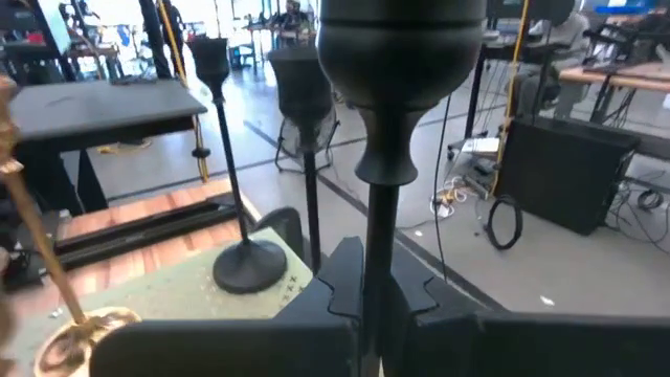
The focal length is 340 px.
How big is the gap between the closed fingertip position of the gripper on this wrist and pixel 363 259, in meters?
0.02

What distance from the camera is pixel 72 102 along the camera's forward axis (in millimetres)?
926

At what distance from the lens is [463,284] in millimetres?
1637

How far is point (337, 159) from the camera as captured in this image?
294.1 centimetres

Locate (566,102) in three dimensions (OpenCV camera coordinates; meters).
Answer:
(1.535, -0.575, 2.189)

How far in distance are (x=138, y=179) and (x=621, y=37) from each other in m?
3.49

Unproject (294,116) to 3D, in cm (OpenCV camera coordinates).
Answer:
(-1.7, -3.3, 15.1)

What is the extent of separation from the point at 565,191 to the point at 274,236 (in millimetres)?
2058

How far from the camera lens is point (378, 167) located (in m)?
0.07

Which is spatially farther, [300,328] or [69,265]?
[69,265]

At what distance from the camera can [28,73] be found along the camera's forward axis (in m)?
3.09

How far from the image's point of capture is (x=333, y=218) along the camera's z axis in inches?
84.80

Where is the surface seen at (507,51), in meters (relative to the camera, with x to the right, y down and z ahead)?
(1.188, -0.937, 2.275)

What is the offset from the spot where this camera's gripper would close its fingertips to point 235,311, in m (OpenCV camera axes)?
(-0.091, 0.082, 0.171)

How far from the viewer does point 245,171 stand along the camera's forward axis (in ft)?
8.99

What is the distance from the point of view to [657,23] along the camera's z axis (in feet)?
6.56

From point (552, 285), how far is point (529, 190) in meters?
0.65

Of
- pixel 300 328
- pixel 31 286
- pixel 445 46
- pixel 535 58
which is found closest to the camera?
pixel 300 328

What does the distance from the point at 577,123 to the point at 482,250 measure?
944 millimetres

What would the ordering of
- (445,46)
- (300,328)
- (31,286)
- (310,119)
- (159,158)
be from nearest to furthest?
1. (300,328)
2. (445,46)
3. (310,119)
4. (31,286)
5. (159,158)

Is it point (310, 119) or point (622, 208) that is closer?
point (310, 119)

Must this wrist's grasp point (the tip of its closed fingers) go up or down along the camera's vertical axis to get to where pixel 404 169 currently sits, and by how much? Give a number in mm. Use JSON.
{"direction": "up", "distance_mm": 23}

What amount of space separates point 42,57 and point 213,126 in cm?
151.5

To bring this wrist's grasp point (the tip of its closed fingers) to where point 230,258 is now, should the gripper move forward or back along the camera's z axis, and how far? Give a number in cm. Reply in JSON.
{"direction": "forward", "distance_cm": 20.2}

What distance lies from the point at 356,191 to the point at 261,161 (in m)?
0.93

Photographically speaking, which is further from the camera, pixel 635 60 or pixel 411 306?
pixel 635 60

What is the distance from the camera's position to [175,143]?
339.1cm
